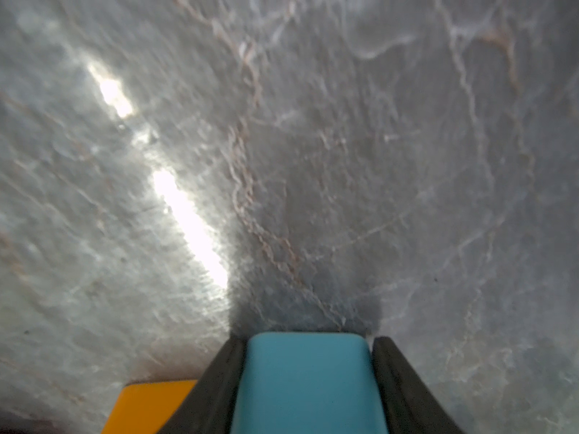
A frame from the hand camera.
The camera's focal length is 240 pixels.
In this image, the depth of pixel (367, 158) is roughly 6.2 cm.
The image puts pixel (515, 290) at a depth of 8.7 cm.
From the viewpoint of this photo, pixel (194, 301) is 8.7 cm away.
The segment joining pixel (367, 158) and pixel (194, 301) has a length of 7.2 cm.
The distance separating pixel (420, 234) and pixel (515, 290) is roughly 5.0 cm.
Measured from the camera, pixel (103, 387) sits behind pixel (472, 254) by 3.5 cm.
Of pixel (144, 363) and pixel (420, 234), the camera is farther from pixel (144, 363).
